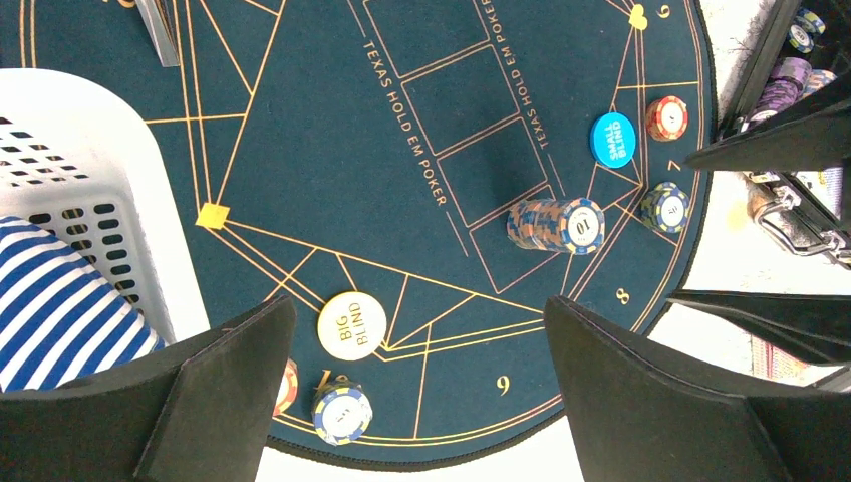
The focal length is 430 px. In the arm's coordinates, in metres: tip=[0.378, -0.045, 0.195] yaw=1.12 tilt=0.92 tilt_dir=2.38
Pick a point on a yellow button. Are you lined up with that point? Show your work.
Yellow button: pixel (352, 324)
Where the gripper would land, going straight down: (335, 267)
Error right in the image ≈ 0.012 m
Error up in the image ≈ -0.042 m
Image right, in the arm's axes = (cos(yaw), sin(yaw)) = (cos(1.12), sin(1.12)) = (0.436, 0.900)
Image up, in the arm's axes = (-sin(yaw), cos(yaw)) = (-0.900, 0.436)
Move = error right * image right + error up * image up = 0.012 * (0.436, 0.900) + (-0.042) * (-0.900, 0.436) = (0.043, -0.008) m
New position = tip + move = (0.378, -0.045) + (0.043, -0.008) = (0.421, -0.053) m
Length of the move = sqrt(0.043^2 + (-0.008)^2) = 0.044 m
Lined up (within 0.02 m)? 0.044 >= 0.02, so no
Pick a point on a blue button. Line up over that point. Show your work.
Blue button: pixel (613, 140)
Where the gripper would land, going straight down: (335, 267)
Error right in the image ≈ 0.252 m
Error up in the image ≈ 0.112 m
Image right, in the arm's axes = (cos(yaw), sin(yaw)) = (cos(1.12), sin(1.12)) = (0.436, 0.900)
Image up, in the arm's axes = (-sin(yaw), cos(yaw)) = (-0.900, 0.436)
Move = error right * image right + error up * image up = 0.252 * (0.436, 0.900) + 0.112 * (-0.900, 0.436) = (0.009, 0.276) m
New position = tip + move = (0.378, -0.045) + (0.009, 0.276) = (0.387, 0.231) m
Length of the move = sqrt(0.009^2 + 0.276^2) = 0.276 m
Lined up before the move (within 0.02 m)? 0.276 >= 0.02, so no
